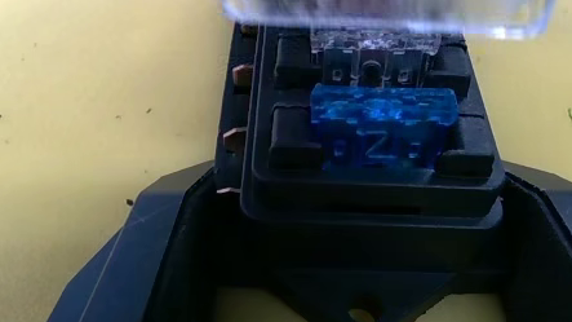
Question: How far is the blue fuse near (x=367, y=127) from me, looking through this camera? Round it.
Answer: 7 cm

Question: How wide is the blue fuse near (x=367, y=127), so I know how far to open the claw? Round it.
Answer: 1 cm

Question: What would a ruler say the blue fuse near (x=367, y=127) is, lengthwise? Round it.
Answer: 2 cm

